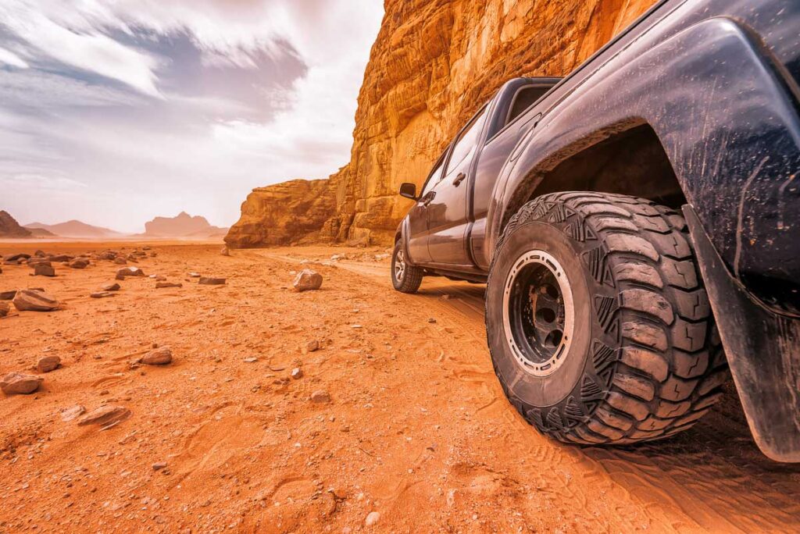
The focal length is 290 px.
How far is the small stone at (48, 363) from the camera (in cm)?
151.3
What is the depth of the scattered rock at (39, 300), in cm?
252.5
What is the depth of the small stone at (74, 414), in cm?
116.2
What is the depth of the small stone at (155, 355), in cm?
162.1
